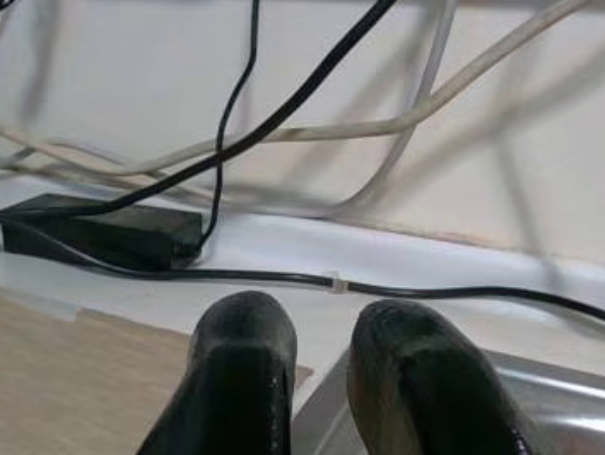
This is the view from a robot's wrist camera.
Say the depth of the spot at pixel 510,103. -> Approx. 40.5 centimetres
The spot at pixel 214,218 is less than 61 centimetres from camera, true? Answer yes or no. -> Yes
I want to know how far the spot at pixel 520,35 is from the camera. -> Approx. 32.1 centimetres
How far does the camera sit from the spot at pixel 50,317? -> Approx. 37.6 centimetres
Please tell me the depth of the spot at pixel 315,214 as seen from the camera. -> Approx. 46.7 centimetres
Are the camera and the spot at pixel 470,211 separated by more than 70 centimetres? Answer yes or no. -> No
